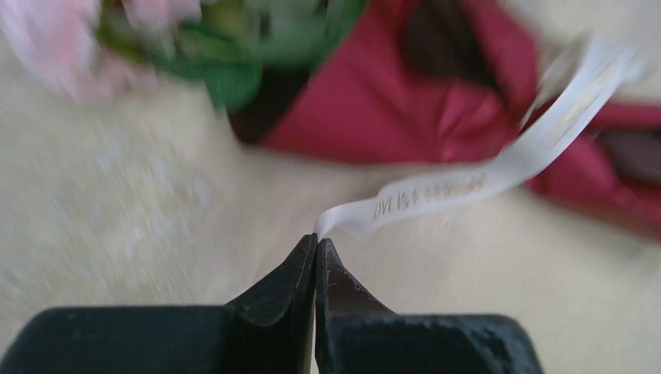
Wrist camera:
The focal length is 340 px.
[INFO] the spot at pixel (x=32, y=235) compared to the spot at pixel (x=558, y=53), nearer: the spot at pixel (x=32, y=235)
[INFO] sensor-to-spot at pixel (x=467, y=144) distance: 18.4 cm
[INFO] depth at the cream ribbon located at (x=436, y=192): 22.7 cm
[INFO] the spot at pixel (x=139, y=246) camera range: 20.6 cm
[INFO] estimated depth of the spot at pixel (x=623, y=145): 20.7 cm
